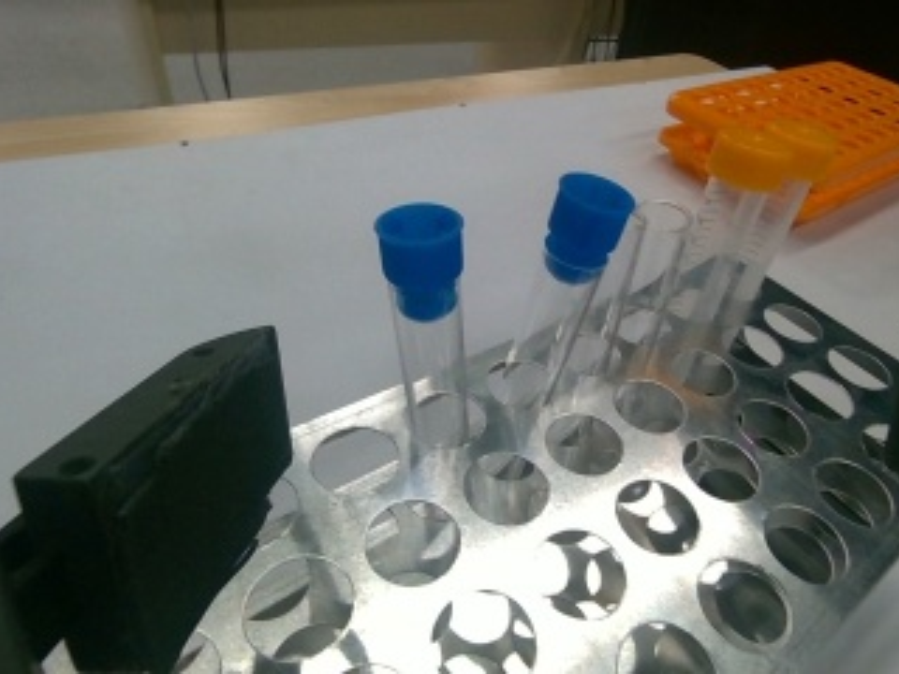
sensor-to-blue-capped tube near [417, 228] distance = 11.3 cm
the blue-capped tube near [417, 228] aperture needed = 1.4 cm
